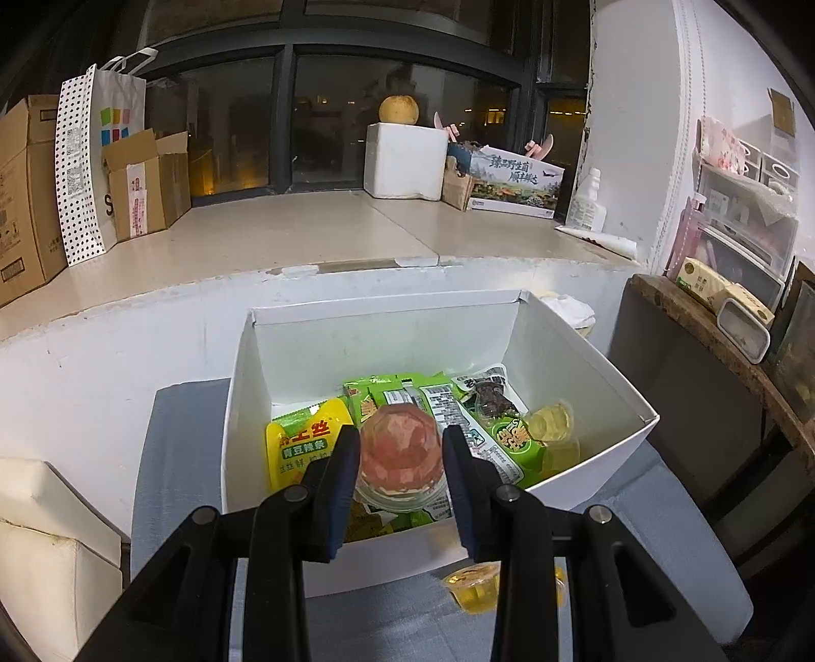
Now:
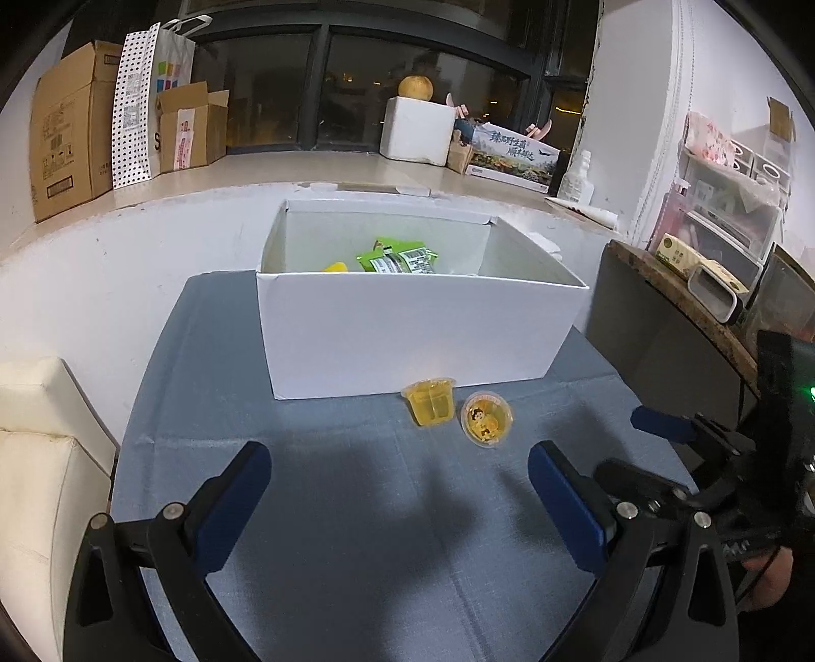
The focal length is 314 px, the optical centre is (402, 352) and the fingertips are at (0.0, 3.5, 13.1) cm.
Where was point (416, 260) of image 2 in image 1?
[439, 397]
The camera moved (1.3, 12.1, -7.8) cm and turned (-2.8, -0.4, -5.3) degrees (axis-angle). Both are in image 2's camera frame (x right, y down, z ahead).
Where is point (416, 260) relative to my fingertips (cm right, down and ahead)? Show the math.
Same point in image 1: (439, 397)
Lens distortion: small
With the camera's turn undone = (439, 397) rotated by (2.8, 0.4, 5.3) degrees = (437, 385)
Parallax in y = 385 − 260 = 125 px
Pixels from centre = 385 − 352 = 33 px
Depth = (focal length × move down − pixels from centre × move ahead) ÷ parallax = (314 × 12.1 − 33 × (-7.8)) ÷ 125 = (3799.4 − (-257.4)) ÷ 125 = 4056.8 ÷ 125 = 32.5 cm
Right of the camera ≈ 1.6 cm
Down from the camera ≈ -9.8 cm
Offset = (right, down, depth) − fingertips = (1.6, -9.8, 32.5) − (0.0, 3.5, 13.1) = (1.6, -13.3, 19.4) cm
Between the fingers? no
